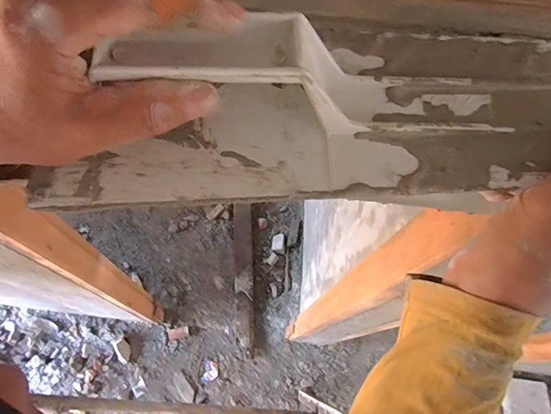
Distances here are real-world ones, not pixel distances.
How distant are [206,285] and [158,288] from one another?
11.50 inches

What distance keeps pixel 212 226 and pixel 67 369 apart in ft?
3.85

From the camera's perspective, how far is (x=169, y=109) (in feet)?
0.52

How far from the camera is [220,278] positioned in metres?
2.47

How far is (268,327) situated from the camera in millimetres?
2343

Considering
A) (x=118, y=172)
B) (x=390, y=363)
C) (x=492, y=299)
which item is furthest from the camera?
(x=390, y=363)

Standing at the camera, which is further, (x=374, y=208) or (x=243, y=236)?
(x=243, y=236)

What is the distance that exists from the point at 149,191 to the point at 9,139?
0.213 feet

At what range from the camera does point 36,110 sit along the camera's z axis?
0.14 m

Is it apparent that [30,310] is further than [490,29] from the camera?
Yes

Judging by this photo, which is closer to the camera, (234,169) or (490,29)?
(234,169)

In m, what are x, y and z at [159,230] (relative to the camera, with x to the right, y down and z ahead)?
(-0.759, 0.155, 2.520)

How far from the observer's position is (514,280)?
0.705 feet

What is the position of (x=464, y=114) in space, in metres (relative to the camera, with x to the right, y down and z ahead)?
(0.101, -0.050, 0.224)

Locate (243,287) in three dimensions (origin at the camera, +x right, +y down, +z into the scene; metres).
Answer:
(-0.200, 0.482, 2.391)

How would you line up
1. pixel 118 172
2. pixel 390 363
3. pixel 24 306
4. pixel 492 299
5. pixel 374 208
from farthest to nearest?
pixel 24 306, pixel 374 208, pixel 390 363, pixel 492 299, pixel 118 172

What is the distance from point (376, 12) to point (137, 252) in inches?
96.02

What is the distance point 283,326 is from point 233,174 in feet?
7.37

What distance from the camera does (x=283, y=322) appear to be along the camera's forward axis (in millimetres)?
2340

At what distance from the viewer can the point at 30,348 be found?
7.023 ft

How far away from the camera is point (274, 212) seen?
2.63m

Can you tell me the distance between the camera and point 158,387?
221.5 cm

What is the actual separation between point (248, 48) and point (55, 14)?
0.256ft
